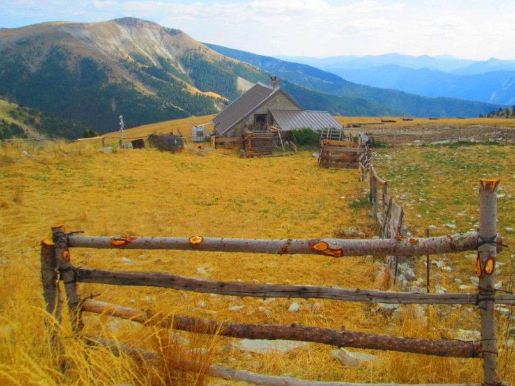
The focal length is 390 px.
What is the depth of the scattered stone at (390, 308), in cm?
571.5
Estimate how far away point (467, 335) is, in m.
4.242
